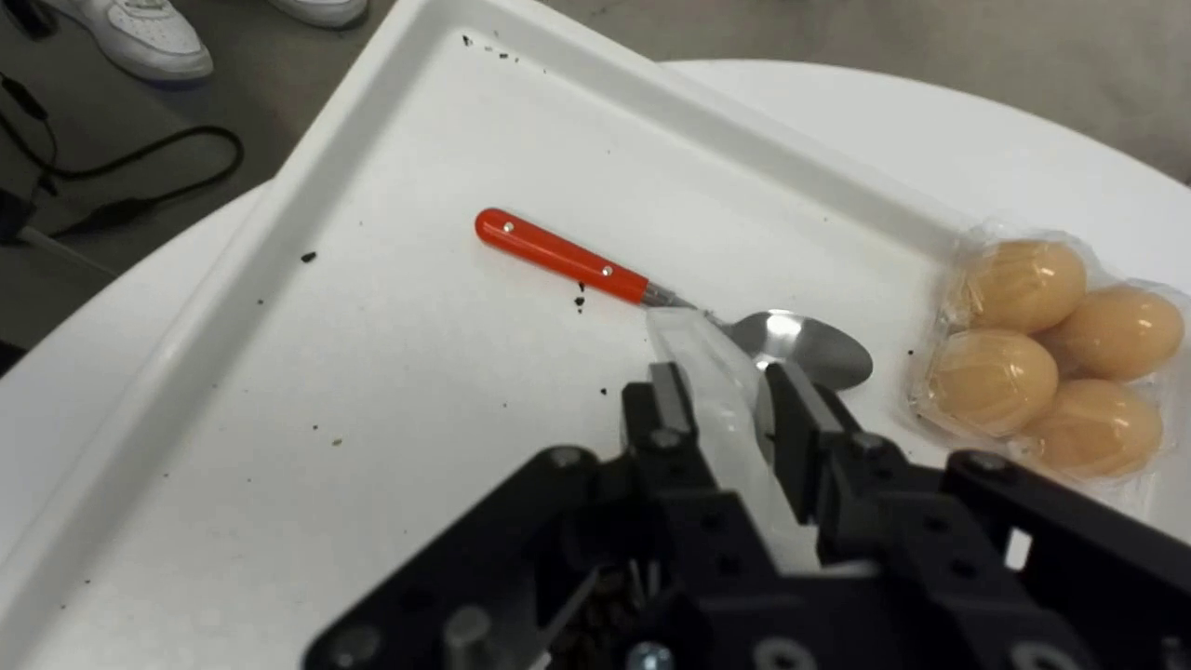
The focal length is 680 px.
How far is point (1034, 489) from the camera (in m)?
0.11
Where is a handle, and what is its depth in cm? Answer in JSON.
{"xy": [506, 231], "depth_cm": 31.1}
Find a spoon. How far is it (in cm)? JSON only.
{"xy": [779, 336], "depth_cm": 31.8}
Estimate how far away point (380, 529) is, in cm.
28.6
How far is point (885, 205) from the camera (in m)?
0.34
